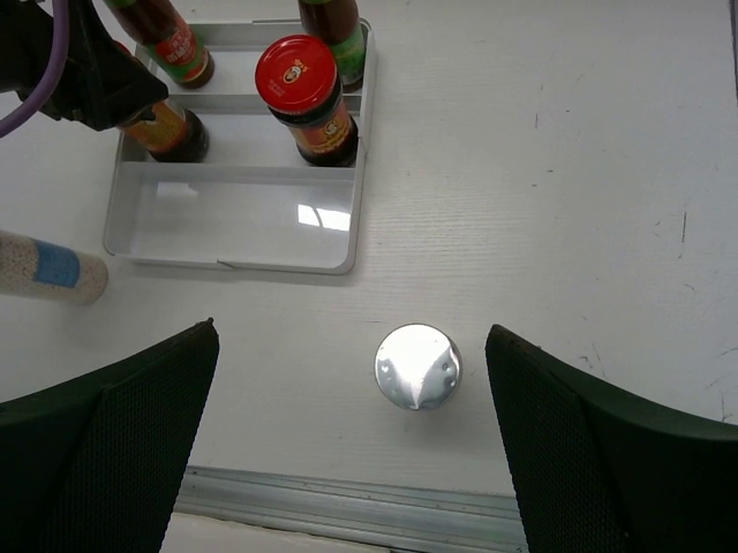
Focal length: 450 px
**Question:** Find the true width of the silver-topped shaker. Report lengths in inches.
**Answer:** 2.3

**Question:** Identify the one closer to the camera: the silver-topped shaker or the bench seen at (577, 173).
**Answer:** silver-topped shaker

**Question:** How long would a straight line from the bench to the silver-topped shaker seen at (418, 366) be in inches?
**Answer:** 11.2

